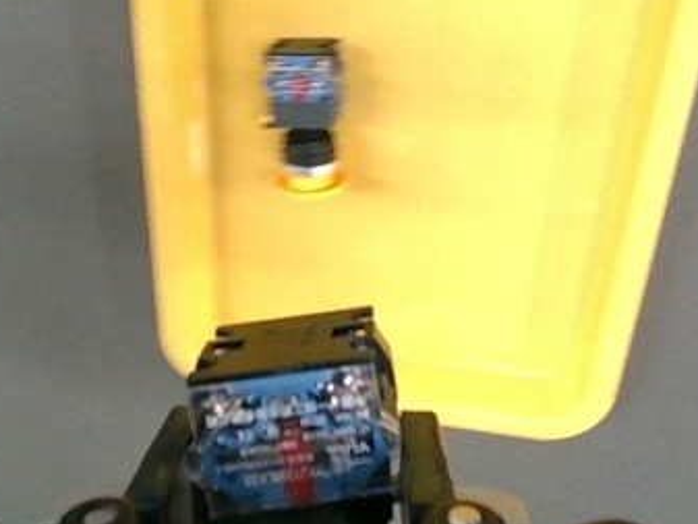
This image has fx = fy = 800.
How far off is point 71,36 from whoever took this picture? Round it.
=> 43 cm.
the depth at point 38,127? Round it.
=> 46 cm.
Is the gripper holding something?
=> Yes, the gripper is holding something.
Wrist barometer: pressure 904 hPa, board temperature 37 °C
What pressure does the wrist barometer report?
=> 904 hPa
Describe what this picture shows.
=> A gripper holds a blue-and-black block with a red mark near a yellow tray, in which a similar blue-and-black part with a yellow-orange cap is lying.
How far away from the viewer does point 458,355 sit? Round it.
=> 50 cm.
Find the distance between the orange-capped black-blue push-button located at 291,431 and the camera. Round it.
=> 14 cm.
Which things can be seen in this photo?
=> Tray, push-button, blue-and-black block, gripper fingers, grey surface
